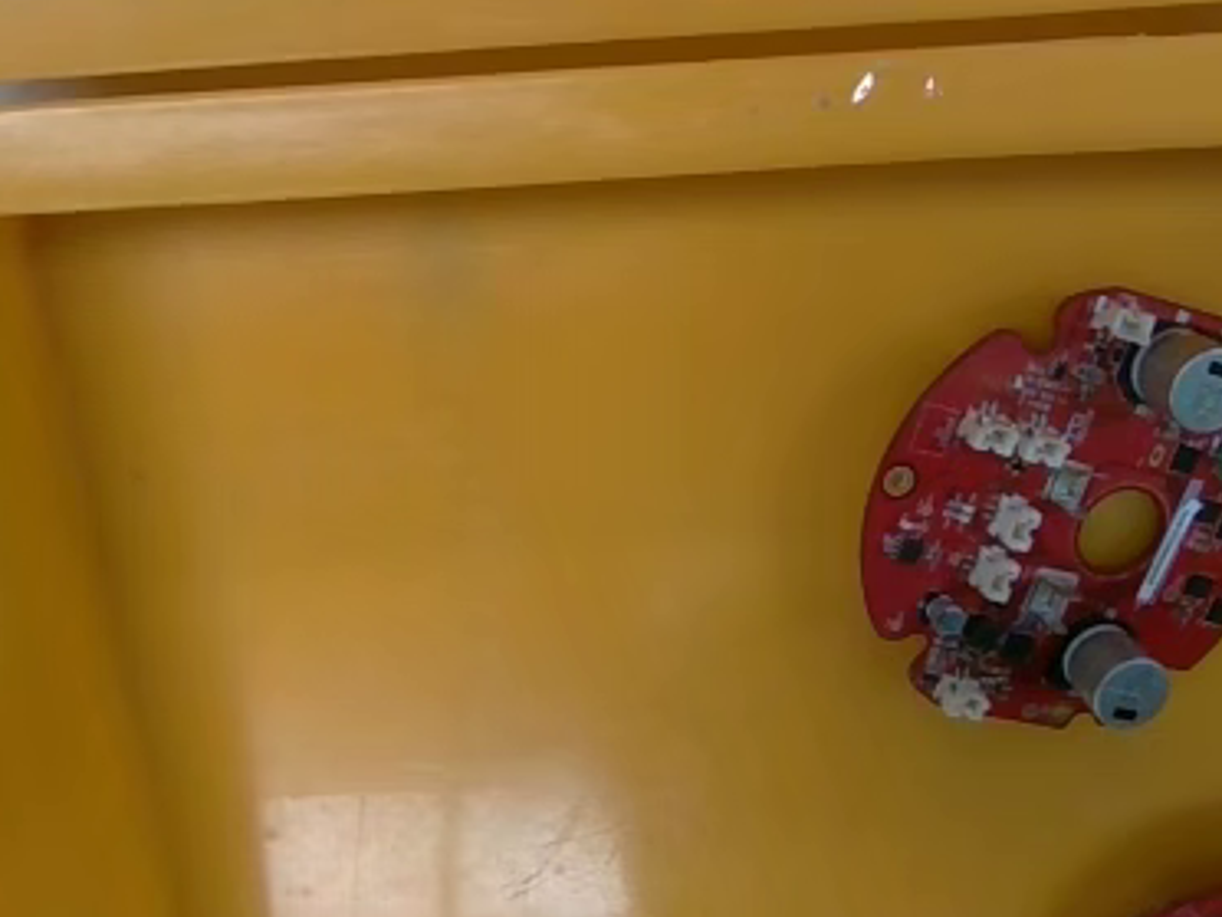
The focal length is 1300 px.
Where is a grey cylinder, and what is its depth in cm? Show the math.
Pixel: (1194, 382)
Endpoints: (1174, 418), (1213, 338)
Size in pixels = sqrt((1213 - 1174)**2 + (418 - 338)**2) = 89 px
Real size ~ 1.5 cm
Distance from the camera = focal length * real size / size in pixels = 1300 * 1.5 / 89 = 21.9 cm
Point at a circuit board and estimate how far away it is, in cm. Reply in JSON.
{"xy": [980, 514], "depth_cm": 24.9}
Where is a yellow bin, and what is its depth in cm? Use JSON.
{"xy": [290, 540], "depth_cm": 26.5}
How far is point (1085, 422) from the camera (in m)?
0.24
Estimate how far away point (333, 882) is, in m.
0.29
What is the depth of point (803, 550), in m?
0.27
